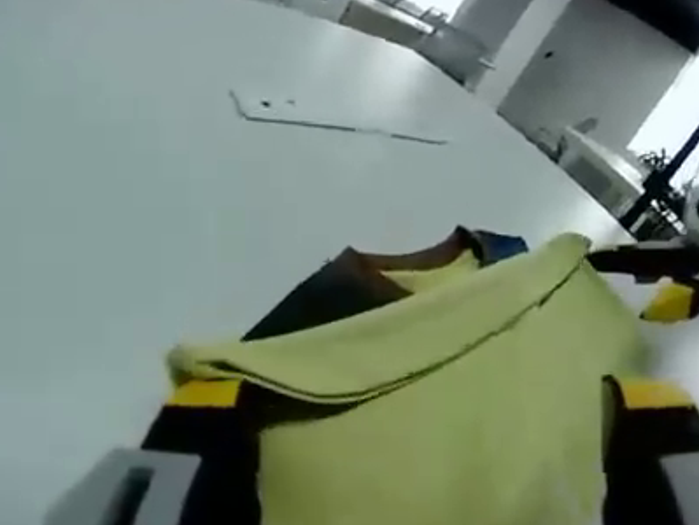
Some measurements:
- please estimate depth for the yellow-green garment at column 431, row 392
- 170 mm
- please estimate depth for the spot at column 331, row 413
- 144 mm
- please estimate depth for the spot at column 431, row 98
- 622 mm
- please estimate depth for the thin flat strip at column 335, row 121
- 367 mm
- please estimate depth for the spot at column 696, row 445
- 50 mm
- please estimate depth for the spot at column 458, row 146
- 488 mm
